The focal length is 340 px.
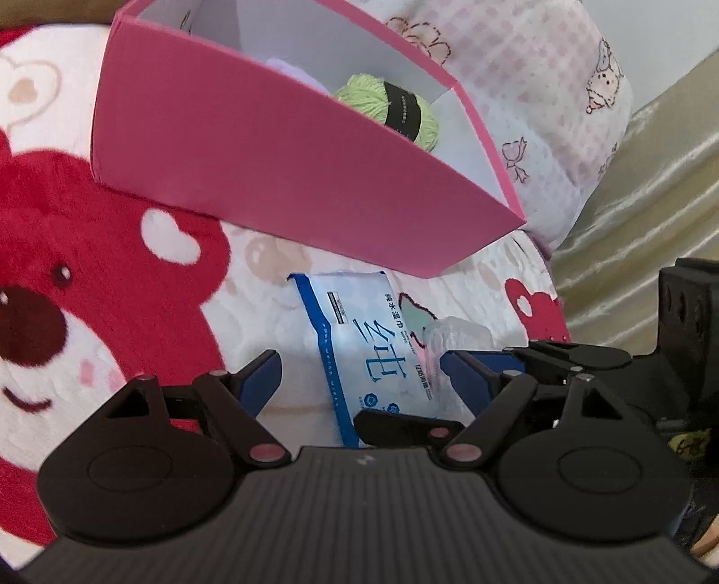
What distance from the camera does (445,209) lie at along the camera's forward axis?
0.220 meters

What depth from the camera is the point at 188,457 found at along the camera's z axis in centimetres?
5.5

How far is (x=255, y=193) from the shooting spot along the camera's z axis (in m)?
0.184

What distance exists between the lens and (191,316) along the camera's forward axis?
161mm

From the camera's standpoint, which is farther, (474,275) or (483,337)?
(474,275)

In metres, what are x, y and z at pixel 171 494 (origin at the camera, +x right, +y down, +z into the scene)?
(-0.035, 0.038, 0.044)

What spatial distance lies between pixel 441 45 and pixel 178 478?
1.421ft

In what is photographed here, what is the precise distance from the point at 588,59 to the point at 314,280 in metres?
0.523

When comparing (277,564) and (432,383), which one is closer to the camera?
(277,564)

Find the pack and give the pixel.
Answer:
(373, 355)

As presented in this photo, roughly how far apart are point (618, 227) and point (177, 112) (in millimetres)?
1002

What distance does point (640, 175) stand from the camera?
0.669 meters

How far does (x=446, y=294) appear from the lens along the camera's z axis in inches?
12.69

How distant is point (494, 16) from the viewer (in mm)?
288

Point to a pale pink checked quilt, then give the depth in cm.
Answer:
[539, 90], 36.5 cm

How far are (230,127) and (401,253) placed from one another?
0.542 feet

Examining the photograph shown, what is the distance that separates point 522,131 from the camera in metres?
0.406

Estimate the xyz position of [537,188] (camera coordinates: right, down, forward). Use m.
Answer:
(0.274, -0.153, 0.464)

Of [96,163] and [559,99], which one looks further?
[559,99]

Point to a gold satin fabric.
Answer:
(652, 189)
